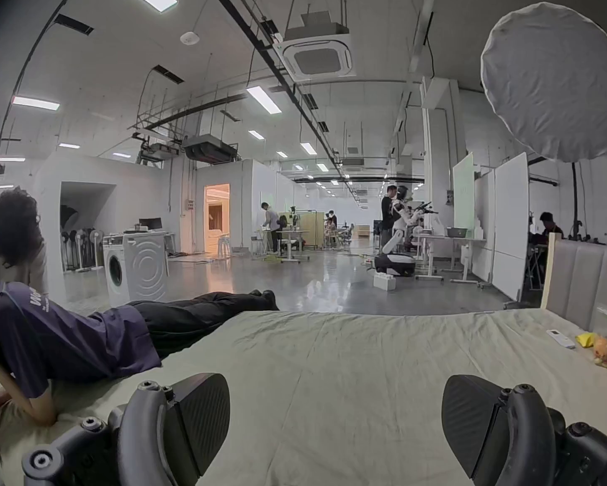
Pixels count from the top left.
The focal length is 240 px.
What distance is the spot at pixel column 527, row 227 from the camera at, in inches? 70.7in
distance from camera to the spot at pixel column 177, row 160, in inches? 270.2in
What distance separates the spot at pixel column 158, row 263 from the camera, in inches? 95.3in
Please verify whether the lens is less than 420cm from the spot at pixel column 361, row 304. yep
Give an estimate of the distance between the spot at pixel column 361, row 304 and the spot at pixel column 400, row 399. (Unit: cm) 222.7cm
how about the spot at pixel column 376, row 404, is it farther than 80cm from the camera nope
